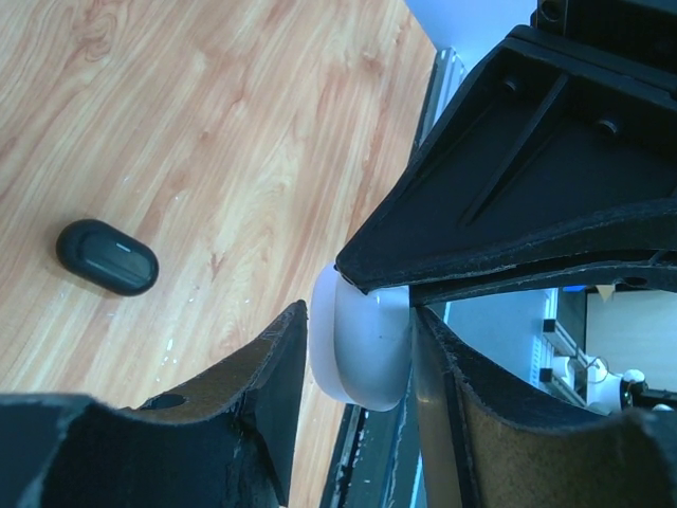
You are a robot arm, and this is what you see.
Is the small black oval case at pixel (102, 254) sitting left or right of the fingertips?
Left.
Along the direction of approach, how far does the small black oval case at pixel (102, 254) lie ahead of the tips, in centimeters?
About 10.9 centimeters.
